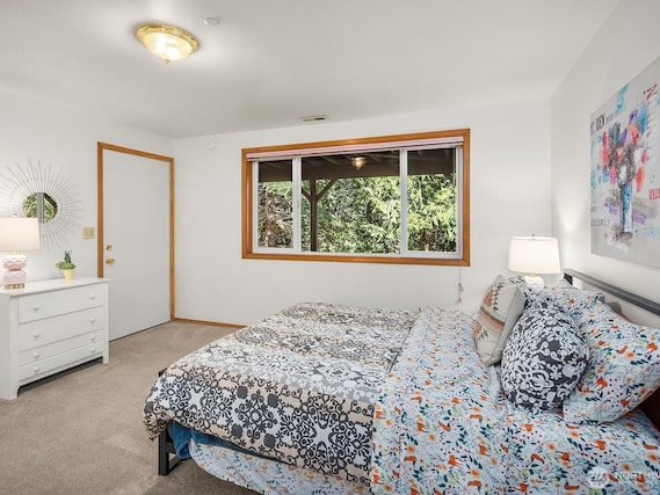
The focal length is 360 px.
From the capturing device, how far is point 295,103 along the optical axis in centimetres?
352

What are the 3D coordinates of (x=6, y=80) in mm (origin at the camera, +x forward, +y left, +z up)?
(2919, 2631, 1357)

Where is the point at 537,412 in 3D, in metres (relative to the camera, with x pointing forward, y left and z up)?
(1.37, -0.77, -0.61)

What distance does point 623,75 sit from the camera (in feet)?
6.34

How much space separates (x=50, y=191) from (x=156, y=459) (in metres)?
2.79

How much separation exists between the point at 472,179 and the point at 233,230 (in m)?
2.86

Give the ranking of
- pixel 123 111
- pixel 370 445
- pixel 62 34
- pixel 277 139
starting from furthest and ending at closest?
pixel 277 139, pixel 123 111, pixel 62 34, pixel 370 445

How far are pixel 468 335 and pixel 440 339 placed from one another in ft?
0.66

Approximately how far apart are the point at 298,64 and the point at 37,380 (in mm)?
3342

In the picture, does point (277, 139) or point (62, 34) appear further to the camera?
point (277, 139)

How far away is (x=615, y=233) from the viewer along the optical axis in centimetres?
194

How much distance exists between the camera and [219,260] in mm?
4698

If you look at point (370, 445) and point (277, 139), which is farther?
point (277, 139)

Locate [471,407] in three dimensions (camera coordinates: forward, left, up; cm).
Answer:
(139, -54, -61)

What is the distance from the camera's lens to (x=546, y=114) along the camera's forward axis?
11.3 feet

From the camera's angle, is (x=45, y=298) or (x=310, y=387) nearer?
(x=310, y=387)

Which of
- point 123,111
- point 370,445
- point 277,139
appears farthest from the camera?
point 277,139

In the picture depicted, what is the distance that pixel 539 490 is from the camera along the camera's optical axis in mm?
1221

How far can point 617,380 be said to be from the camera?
1261 millimetres

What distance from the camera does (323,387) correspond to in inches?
64.3

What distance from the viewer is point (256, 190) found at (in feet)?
15.4

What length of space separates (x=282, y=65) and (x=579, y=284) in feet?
8.80

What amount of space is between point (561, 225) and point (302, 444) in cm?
277
